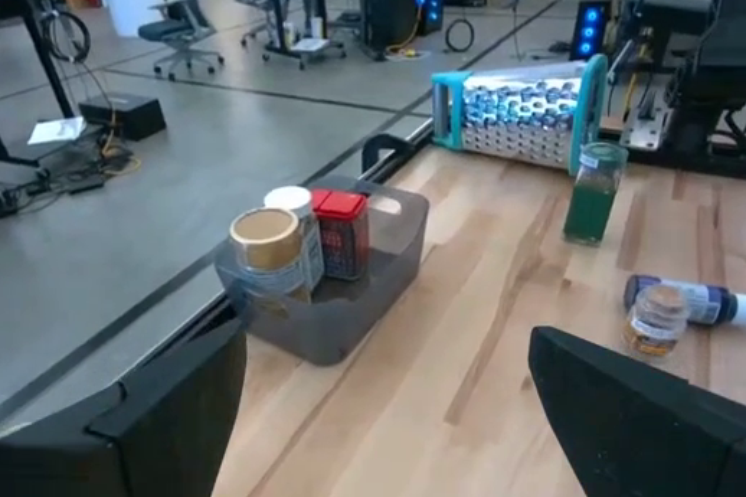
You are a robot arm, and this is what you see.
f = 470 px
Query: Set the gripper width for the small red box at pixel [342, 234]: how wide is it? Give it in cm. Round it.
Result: 4 cm
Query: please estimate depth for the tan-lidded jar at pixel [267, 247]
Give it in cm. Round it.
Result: 36 cm
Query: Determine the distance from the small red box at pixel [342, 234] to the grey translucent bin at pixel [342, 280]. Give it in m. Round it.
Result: 0.05 m
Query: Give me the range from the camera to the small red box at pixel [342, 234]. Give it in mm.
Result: 417 mm
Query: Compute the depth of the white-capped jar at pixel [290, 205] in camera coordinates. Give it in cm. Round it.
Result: 39 cm
